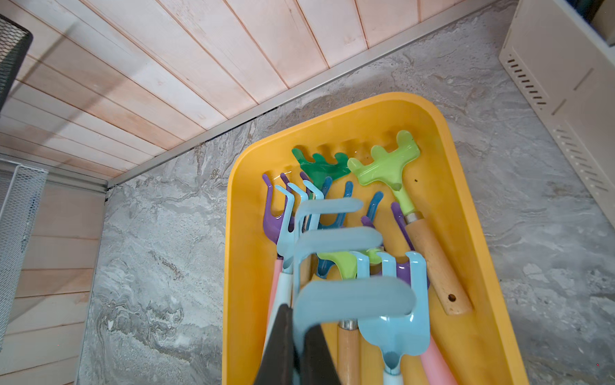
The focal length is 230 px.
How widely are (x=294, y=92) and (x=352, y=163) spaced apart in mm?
196

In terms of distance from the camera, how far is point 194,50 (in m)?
0.33

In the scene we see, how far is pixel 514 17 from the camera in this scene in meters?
0.21

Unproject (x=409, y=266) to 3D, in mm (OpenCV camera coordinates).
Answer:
(97, 66, 227)

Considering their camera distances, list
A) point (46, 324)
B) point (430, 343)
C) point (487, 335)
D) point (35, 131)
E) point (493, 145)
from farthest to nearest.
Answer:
point (46, 324), point (35, 131), point (493, 145), point (430, 343), point (487, 335)

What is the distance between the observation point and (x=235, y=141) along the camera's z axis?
0.43m

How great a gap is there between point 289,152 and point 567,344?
0.979 feet

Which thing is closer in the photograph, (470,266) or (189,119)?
(470,266)

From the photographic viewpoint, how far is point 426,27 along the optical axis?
1.004 feet

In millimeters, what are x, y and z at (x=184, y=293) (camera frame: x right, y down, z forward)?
(-218, 166, 404)

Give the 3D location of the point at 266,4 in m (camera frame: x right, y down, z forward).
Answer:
(-0.054, -0.226, 0.289)

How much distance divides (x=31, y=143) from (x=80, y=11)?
1.189 feet

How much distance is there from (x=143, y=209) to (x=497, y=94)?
0.66 metres

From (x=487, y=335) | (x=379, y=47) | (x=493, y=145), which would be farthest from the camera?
(x=379, y=47)

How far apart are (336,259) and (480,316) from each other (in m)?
0.13

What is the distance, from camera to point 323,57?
1.195 ft

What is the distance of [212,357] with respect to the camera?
1.140 ft

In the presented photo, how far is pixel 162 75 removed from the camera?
35.4cm

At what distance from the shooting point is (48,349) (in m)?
0.49

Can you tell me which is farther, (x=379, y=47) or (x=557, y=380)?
(x=379, y=47)

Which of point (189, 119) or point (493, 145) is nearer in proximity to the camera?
point (493, 145)

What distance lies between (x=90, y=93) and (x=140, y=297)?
0.36 meters

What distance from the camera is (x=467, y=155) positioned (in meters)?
0.25
